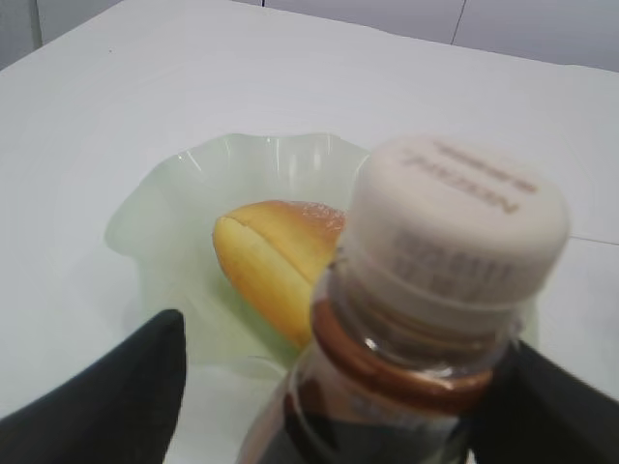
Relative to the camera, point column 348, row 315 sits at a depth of 85 millimetres.
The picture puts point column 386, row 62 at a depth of 722 millimetres.
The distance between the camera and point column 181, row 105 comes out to 486 millimetres.
